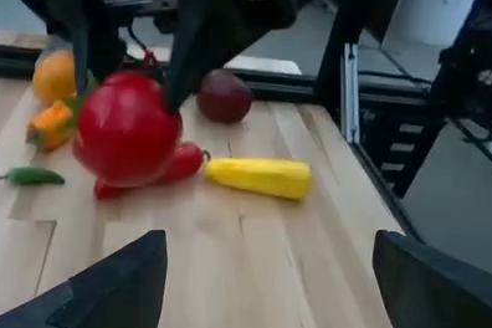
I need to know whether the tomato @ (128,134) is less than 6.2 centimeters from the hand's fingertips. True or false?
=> False.
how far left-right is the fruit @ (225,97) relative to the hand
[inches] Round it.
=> Left by 1 inch.
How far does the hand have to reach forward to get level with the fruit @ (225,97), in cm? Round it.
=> 44 centimeters.
